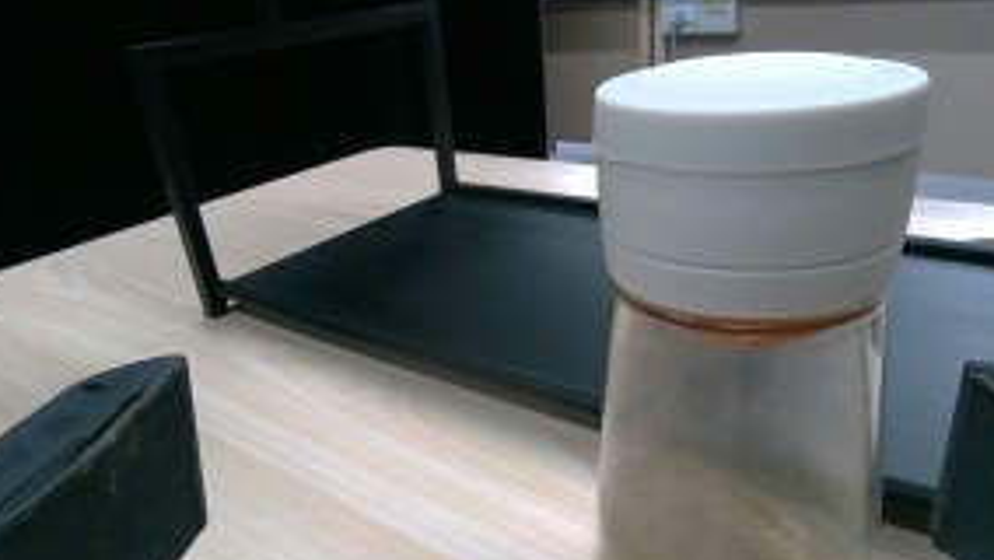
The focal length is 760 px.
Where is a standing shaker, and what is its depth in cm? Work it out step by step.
Position in the image: (747, 383)
Edge pixels: (608, 369), (880, 391)
Size in the image = sqrt((880 - 608)**2 + (391 - 369)**2) = 273 px
Physical size ~ 5.1 cm
Depth = focal length * physical size / size in the image = 760 * 5.1 / 273 = 14.2 cm
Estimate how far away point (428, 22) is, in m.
0.438
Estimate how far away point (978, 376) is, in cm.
8.2
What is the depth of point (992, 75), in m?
1.354
